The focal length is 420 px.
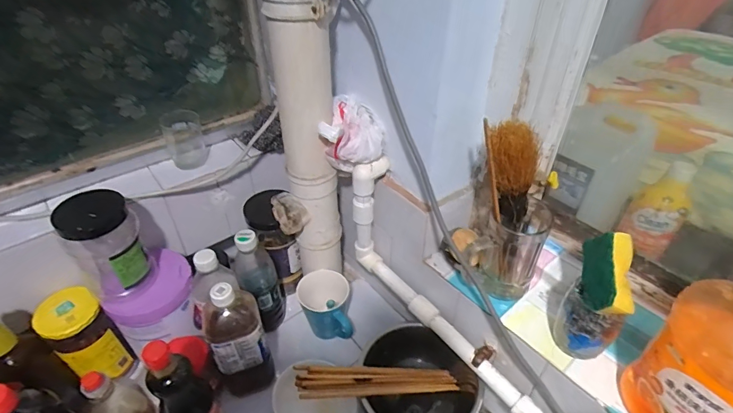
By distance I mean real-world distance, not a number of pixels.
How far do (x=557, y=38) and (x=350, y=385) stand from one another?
53.2 cm

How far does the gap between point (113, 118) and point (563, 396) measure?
2.810 ft

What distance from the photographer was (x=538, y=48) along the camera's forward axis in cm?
52.1

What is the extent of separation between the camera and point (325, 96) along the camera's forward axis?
0.570 m

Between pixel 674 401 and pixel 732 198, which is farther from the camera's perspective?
pixel 732 198

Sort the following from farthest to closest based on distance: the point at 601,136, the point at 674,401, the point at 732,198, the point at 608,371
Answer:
the point at 732,198, the point at 601,136, the point at 608,371, the point at 674,401

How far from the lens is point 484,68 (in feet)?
1.721

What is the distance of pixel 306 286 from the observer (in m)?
0.729

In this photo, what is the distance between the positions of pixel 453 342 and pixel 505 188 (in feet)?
0.828

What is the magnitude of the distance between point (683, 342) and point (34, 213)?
82.5 cm

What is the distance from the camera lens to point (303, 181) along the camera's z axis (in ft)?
2.065

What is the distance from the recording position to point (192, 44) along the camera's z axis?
0.678 meters

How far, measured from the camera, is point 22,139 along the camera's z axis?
64.6 centimetres

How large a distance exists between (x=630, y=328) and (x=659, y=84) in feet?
1.866

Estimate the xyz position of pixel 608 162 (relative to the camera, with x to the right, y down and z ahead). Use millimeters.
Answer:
(341, -62, 587)

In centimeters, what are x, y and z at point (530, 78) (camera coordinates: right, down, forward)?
(21.4, -16.7, 54.6)

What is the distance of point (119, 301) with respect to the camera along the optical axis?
61.4 cm

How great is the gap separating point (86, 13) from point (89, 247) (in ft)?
1.082

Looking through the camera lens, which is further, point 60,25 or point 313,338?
point 313,338

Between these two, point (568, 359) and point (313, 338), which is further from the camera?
point (313, 338)

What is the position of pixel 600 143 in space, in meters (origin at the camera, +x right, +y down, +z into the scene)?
(0.324, -0.088, 0.578)

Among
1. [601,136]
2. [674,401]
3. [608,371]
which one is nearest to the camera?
[674,401]

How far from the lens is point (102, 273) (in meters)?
0.624
